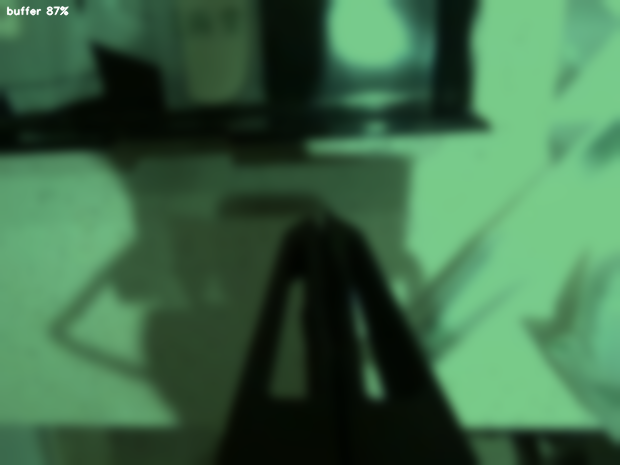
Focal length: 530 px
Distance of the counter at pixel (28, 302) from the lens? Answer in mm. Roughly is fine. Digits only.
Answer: 247
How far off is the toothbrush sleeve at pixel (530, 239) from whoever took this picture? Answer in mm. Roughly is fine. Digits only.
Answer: 236
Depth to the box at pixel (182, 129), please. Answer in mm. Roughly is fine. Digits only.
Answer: 209
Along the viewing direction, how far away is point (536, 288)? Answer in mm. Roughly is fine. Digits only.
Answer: 243
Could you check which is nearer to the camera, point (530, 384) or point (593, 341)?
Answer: point (593, 341)
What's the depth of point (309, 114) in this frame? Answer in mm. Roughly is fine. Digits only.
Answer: 209
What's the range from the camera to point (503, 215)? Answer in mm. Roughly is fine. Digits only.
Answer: 233
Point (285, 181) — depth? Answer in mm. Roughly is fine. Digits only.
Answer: 229
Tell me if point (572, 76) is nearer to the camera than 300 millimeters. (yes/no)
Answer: Yes
